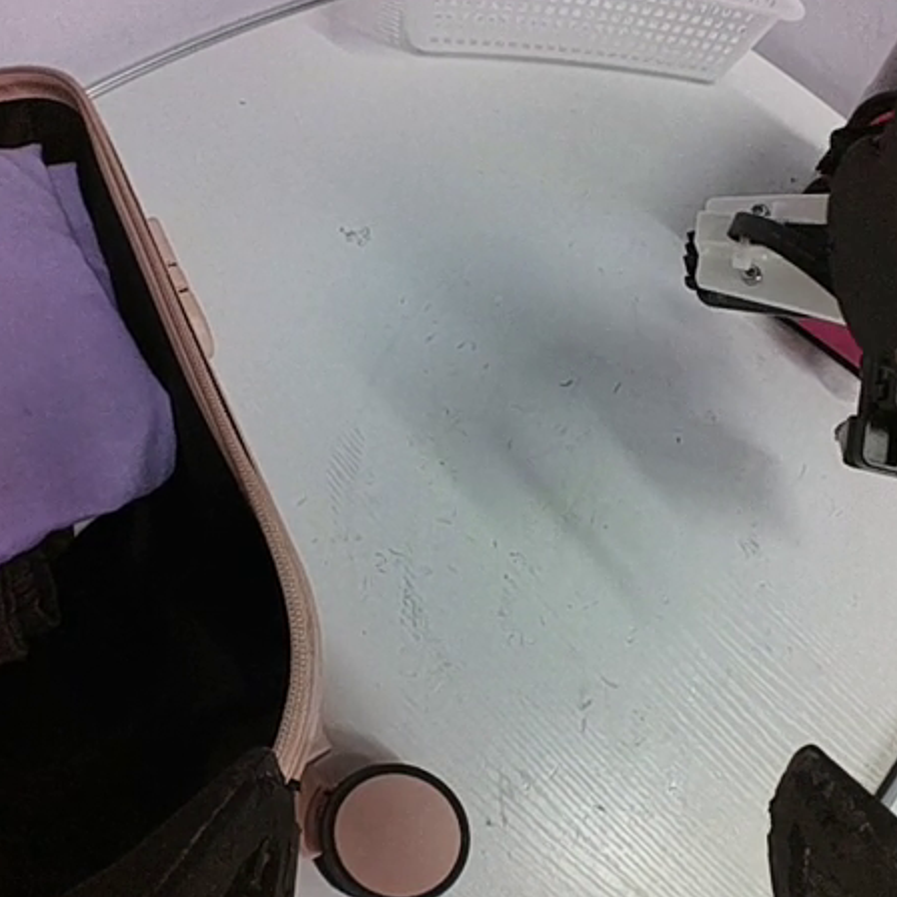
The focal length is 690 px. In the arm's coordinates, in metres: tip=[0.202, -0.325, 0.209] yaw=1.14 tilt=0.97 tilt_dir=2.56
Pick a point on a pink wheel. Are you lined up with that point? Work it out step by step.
Pink wheel: at (395, 833)
Going straight down, the gripper lands at: (449, 788)
Offset right in the image: about -0.019 m
Offset up in the image: about -0.018 m
Image right, in the arm's axes = (cos(yaw), sin(yaw)) = (cos(1.14), sin(1.14)) = (0.418, 0.909)
Image up, in the arm's axes = (-sin(yaw), cos(yaw)) = (-0.909, 0.418)
Move = offset right * image right + offset up * image up = -0.019 * (0.418, 0.909) + (-0.018) * (-0.909, 0.418) = (0.008, -0.025) m
Target = tip + move = (0.202, -0.325) + (0.008, -0.025) = (0.210, -0.350) m
Length of the move = sqrt(0.008^2 + (-0.025)^2) = 0.026 m
Lined up (within 0.02 m)? 0.026 >= 0.02, so no
